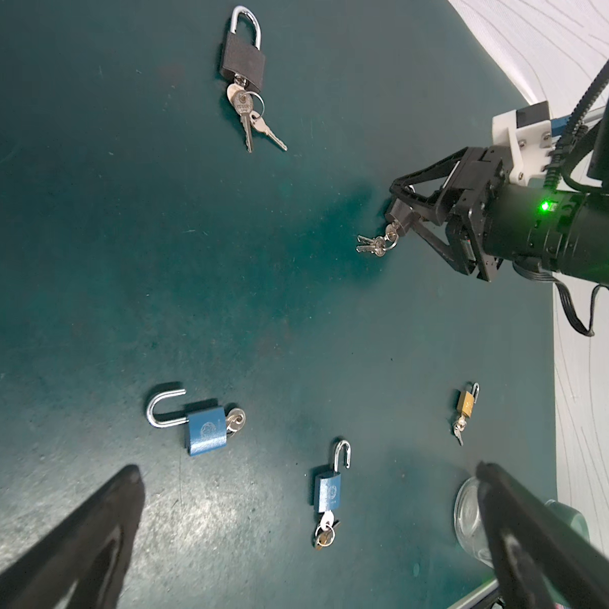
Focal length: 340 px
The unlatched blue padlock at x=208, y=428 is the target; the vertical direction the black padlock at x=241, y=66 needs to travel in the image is down.
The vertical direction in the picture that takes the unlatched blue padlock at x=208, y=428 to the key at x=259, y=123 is up.
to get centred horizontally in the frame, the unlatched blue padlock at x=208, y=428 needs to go right.
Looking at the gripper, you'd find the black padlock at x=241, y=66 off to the left in this shot.
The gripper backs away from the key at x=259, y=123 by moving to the right.
